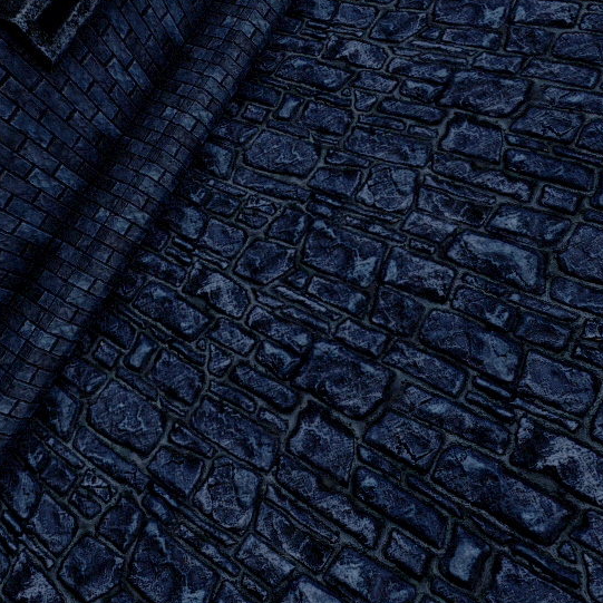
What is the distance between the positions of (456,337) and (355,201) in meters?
1.74

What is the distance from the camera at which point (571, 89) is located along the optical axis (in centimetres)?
370

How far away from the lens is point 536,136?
3646mm

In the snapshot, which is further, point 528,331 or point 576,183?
point 576,183

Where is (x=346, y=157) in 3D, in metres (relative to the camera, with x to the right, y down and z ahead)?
(0.50, -1.65, 4.02)

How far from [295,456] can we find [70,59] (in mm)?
4488

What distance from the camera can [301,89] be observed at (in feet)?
14.4

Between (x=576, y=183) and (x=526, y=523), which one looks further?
(x=576, y=183)

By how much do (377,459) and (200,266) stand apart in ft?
8.80

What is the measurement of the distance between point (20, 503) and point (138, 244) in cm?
300

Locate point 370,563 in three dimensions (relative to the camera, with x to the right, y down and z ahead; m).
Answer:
(0.56, 2.14, 3.04)

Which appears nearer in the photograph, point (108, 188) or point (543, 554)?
point (543, 554)

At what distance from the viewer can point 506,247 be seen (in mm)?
3439

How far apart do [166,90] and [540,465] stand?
5.57 m

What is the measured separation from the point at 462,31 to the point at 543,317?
3.46 meters

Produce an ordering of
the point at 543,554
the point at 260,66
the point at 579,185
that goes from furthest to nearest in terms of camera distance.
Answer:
the point at 260,66 → the point at 579,185 → the point at 543,554

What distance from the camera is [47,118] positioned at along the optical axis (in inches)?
138

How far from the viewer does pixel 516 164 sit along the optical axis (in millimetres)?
3617

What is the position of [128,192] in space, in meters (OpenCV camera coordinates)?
(-2.04, -1.29, 4.10)

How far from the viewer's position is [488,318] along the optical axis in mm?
3319

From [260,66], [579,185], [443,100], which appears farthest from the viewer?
[260,66]

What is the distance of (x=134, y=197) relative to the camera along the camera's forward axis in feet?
13.3

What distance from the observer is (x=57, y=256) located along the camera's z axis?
405 centimetres
